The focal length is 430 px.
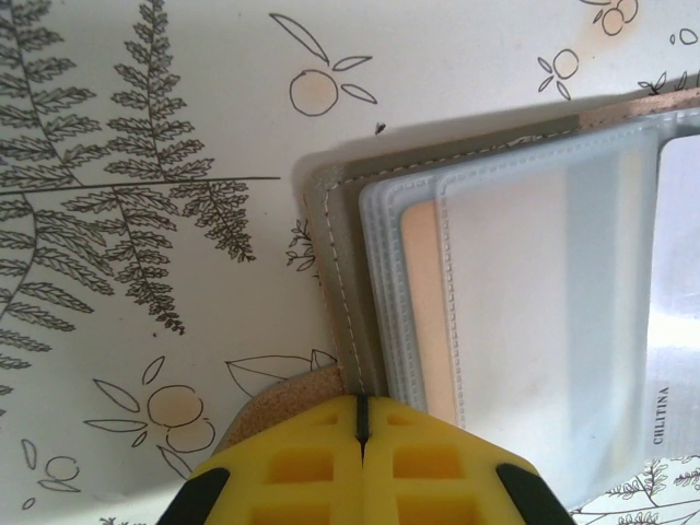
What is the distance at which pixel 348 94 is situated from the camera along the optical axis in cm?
7.6

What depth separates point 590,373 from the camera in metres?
0.102

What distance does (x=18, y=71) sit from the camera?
63 millimetres

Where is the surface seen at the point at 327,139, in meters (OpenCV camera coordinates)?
(-0.005, -0.023, 0.078)

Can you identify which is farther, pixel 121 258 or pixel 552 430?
pixel 552 430

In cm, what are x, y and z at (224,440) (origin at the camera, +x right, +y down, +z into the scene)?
(-2.7, 3.8, 9.0)

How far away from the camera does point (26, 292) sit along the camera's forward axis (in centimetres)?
7.2

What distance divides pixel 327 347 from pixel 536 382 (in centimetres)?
4.9

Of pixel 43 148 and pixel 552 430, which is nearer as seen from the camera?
pixel 43 148

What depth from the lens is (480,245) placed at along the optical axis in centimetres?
8.5

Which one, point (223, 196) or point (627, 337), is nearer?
point (223, 196)

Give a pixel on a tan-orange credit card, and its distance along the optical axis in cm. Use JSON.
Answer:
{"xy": [421, 306], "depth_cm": 8.5}

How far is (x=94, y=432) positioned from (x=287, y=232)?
0.180 ft

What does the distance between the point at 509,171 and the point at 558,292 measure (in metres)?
0.030

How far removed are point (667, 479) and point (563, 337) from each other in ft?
0.289

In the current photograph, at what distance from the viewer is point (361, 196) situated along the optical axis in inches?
3.07

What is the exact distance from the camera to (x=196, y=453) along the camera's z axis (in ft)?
0.296

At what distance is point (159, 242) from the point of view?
0.076m
